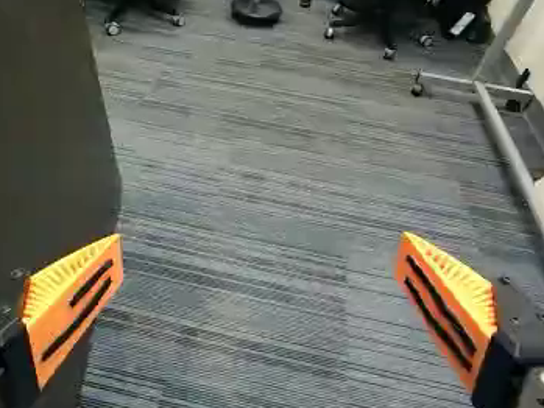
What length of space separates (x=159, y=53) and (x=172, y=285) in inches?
50.85

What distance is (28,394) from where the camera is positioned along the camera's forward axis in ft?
0.40

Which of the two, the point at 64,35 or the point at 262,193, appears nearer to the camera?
the point at 64,35

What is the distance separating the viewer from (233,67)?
5.997 feet

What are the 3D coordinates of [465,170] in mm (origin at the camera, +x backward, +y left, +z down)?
(-1558, -787, -147)

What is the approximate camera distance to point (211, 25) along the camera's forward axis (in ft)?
6.79

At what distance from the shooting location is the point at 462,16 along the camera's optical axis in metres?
2.29

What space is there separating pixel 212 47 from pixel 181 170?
932mm

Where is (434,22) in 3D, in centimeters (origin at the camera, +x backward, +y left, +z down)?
(-249.4, -111.8, -126.5)

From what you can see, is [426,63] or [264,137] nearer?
[264,137]

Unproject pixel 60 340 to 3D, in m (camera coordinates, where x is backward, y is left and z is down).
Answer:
(-0.141, 0.080, 0.051)

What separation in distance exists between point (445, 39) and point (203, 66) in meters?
1.60

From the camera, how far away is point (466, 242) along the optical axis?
133.2 centimetres

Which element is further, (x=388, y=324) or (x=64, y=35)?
(x=388, y=324)

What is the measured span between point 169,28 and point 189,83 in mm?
550

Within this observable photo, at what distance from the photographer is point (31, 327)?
12.2 cm

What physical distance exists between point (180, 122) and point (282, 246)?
0.70 meters

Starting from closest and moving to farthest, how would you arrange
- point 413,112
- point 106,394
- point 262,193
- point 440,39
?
point 106,394
point 262,193
point 413,112
point 440,39

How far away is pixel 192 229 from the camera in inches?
47.60

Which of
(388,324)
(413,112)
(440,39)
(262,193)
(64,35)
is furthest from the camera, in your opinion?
(440,39)

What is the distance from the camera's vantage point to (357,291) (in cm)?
116.0

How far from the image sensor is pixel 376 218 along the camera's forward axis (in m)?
1.34

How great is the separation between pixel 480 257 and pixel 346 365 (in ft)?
2.02
